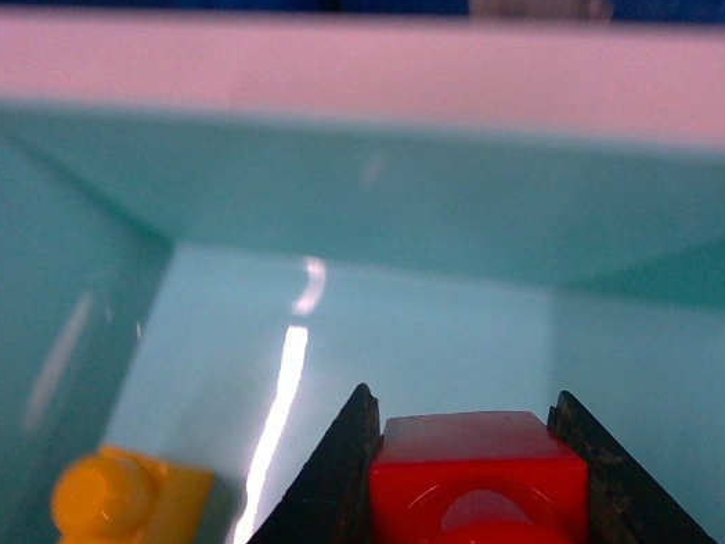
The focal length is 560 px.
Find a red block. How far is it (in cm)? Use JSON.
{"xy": [478, 486], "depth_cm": 7.6}
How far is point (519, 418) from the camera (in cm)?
9.7
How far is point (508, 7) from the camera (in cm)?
37.5
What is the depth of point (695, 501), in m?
0.21
